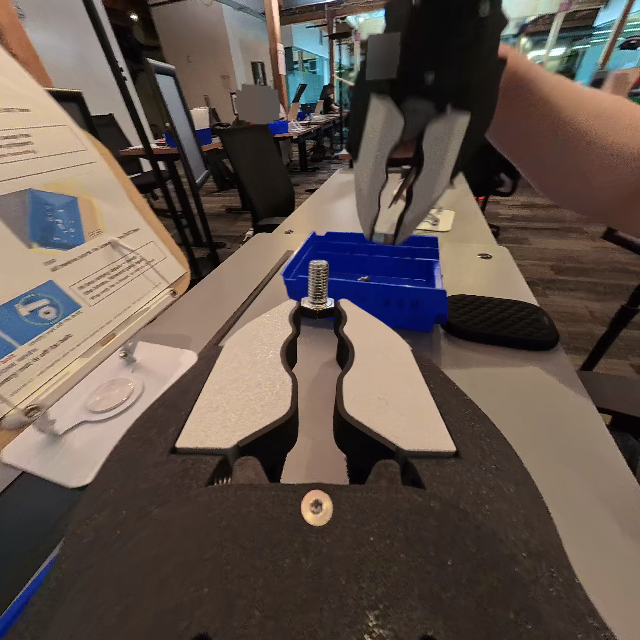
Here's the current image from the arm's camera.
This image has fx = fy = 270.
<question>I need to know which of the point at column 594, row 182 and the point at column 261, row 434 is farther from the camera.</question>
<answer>point at column 594, row 182</answer>
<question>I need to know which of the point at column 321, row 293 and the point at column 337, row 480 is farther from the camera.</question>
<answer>point at column 337, row 480</answer>
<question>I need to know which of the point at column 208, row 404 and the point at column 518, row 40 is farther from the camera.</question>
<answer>point at column 518, row 40</answer>
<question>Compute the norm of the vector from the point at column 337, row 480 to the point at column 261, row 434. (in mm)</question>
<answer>288</answer>
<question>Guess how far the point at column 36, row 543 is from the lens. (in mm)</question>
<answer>276</answer>
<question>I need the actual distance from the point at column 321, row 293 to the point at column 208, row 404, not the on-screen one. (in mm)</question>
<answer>72</answer>
